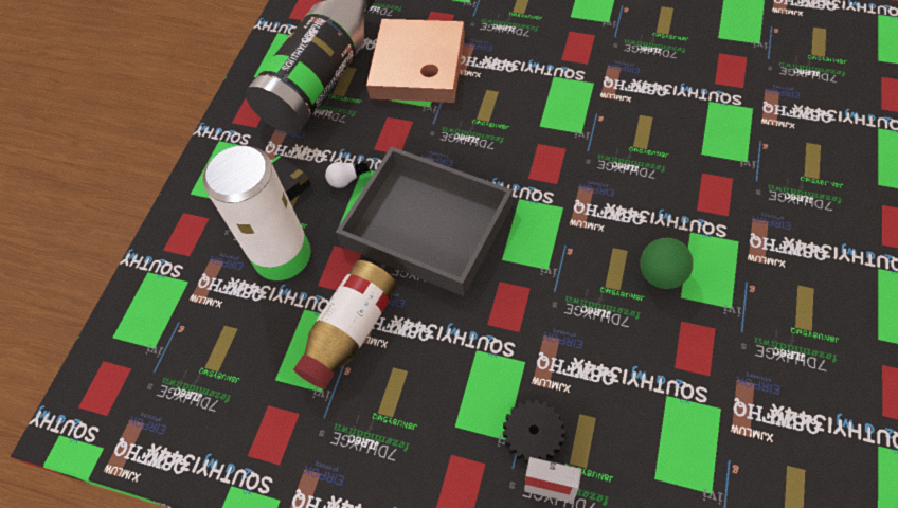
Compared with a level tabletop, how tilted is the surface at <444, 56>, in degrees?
0 degrees.

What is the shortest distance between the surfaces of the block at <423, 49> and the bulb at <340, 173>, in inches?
3.5 inches.

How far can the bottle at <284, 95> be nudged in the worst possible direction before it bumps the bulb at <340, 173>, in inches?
2.1 inches.

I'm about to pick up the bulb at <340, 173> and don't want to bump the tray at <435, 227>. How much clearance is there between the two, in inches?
0.4 inches.

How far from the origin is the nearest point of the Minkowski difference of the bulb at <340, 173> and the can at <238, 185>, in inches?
2.2 inches.

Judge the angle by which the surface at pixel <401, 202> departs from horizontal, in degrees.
0 degrees.

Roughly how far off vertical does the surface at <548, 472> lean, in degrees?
90 degrees.

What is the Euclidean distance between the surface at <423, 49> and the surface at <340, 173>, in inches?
6.8 inches.

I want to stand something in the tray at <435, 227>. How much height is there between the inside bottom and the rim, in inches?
0.8 inches.

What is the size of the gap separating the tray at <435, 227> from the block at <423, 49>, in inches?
3.1 inches.

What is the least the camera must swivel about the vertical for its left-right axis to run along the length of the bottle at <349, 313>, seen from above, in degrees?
62 degrees.

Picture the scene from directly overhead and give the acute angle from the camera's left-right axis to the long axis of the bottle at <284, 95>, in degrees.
64 degrees.

